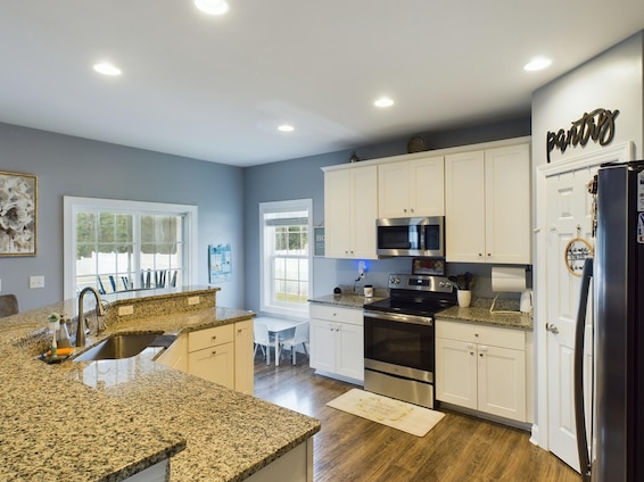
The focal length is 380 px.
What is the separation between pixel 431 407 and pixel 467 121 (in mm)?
2635

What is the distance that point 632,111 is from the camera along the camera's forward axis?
206 cm

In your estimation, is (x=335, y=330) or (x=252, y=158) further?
(x=252, y=158)

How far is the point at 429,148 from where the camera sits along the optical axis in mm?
3903

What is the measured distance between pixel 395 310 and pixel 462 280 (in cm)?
73

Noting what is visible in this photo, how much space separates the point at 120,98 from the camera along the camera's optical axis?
294 centimetres

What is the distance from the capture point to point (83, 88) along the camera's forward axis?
2.73 metres

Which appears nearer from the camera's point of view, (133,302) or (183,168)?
(133,302)

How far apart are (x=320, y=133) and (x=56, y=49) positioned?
230 centimetres

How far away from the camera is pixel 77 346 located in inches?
84.8

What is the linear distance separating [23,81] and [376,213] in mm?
3059

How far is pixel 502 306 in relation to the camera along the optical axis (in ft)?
11.5

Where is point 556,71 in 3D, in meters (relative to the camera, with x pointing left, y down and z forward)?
(-1.52, -1.10, 2.45)

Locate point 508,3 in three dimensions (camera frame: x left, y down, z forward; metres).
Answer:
(-0.87, -1.11, 1.78)

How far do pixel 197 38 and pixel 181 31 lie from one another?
91 mm

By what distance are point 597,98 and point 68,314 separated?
11.5 feet

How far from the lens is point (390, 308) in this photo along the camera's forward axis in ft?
11.9

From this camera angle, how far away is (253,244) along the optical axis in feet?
18.5

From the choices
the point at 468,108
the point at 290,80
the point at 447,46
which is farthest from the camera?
the point at 468,108

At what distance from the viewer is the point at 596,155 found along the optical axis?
223 cm

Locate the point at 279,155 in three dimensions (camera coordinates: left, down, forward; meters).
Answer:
(0.54, -1.10, 4.93)

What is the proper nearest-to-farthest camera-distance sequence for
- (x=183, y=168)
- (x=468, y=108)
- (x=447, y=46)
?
(x=447, y=46), (x=468, y=108), (x=183, y=168)

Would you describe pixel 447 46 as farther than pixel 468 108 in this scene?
No
